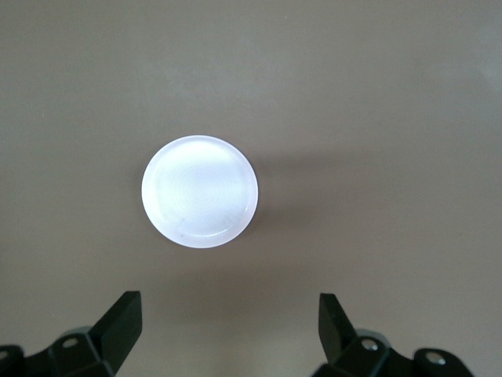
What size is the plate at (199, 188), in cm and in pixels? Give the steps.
Physical size ~ 18.6 cm
Edges: (141, 191), (257, 191)
Size in the image = 257 - 141 = 116 px
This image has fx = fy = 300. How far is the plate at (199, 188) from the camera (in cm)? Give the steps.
Distance = focal length * physical size / size in the image = 300 * 18.6 / 116 = 48.1 cm
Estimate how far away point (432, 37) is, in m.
0.475
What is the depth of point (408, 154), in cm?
51.3
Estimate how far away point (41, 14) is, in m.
0.436
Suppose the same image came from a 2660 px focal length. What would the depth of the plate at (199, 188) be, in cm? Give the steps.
Distance = focal length * physical size / size in the image = 2660 * 18.6 / 116 = 426.5 cm
